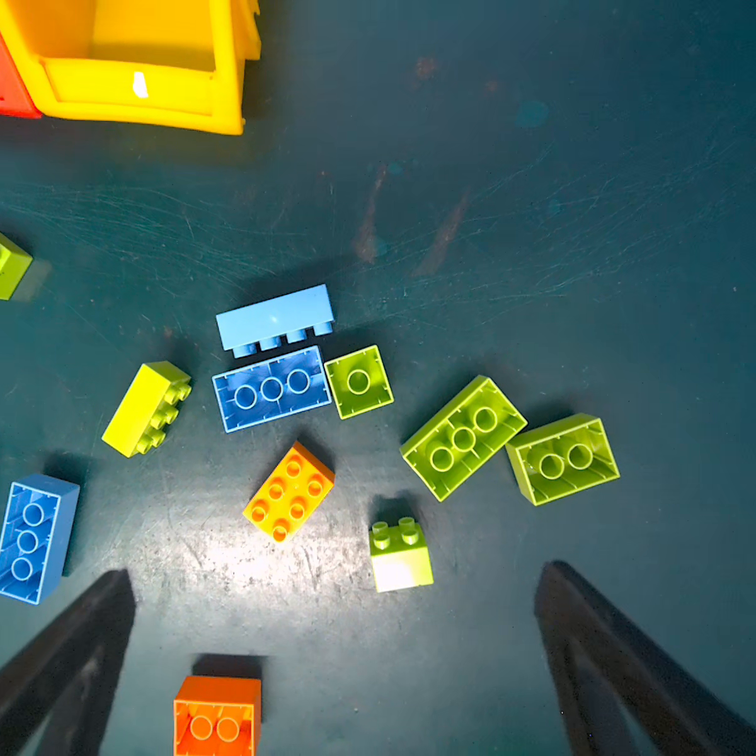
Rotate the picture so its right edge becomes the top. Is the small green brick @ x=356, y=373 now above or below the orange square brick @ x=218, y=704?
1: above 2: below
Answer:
1
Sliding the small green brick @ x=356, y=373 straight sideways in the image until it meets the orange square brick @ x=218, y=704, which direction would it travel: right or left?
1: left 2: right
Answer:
1
